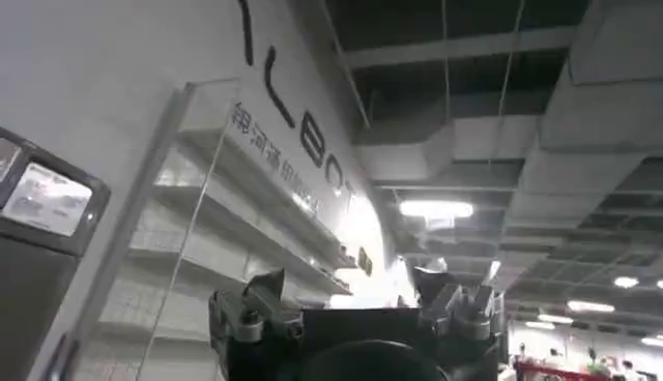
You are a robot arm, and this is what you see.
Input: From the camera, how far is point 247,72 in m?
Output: ~2.78 m
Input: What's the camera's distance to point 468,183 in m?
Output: ~6.74 m
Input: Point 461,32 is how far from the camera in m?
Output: ~3.94 m
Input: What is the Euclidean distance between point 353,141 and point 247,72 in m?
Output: ~3.26 m
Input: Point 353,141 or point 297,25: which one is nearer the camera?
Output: point 297,25
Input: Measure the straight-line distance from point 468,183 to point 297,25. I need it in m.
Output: ~4.60 m
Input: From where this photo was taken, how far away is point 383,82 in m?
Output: ~5.59 m
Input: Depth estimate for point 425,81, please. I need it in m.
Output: ~5.34 m
